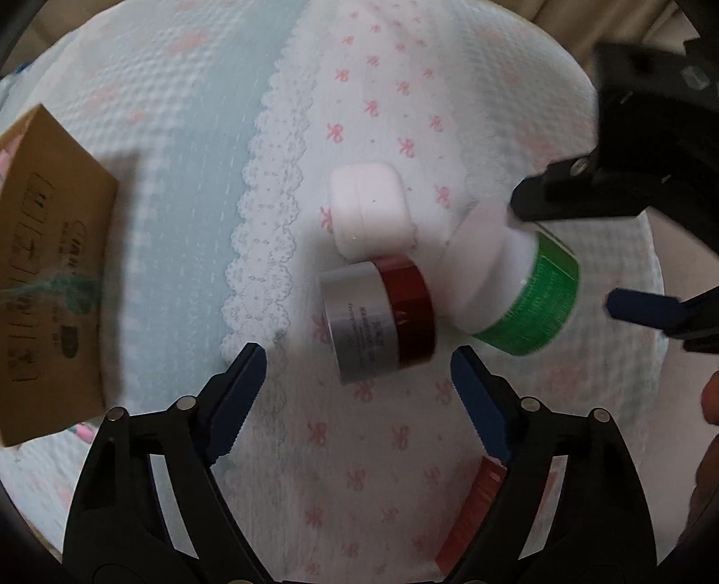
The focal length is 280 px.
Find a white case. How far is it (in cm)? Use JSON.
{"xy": [370, 215], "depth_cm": 16.1}
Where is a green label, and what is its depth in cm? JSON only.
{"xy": [538, 305], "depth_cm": 9.7}
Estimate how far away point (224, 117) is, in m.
0.160
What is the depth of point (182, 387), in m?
0.126
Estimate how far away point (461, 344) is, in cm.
15.8
